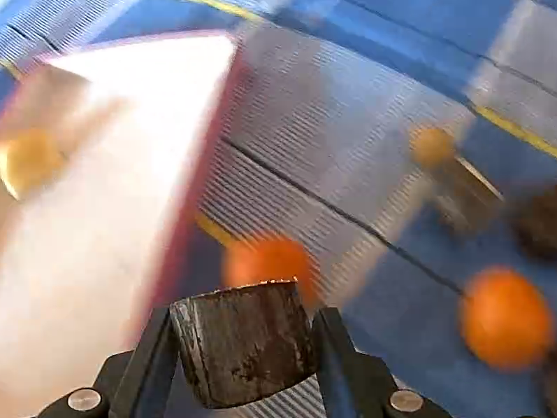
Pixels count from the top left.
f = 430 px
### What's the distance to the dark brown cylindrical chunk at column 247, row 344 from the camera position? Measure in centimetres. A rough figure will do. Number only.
10

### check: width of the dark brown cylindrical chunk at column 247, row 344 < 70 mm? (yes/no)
yes

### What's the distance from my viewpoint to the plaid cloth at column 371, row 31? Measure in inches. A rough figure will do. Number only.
11

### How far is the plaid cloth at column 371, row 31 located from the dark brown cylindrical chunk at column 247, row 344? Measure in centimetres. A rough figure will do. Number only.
26

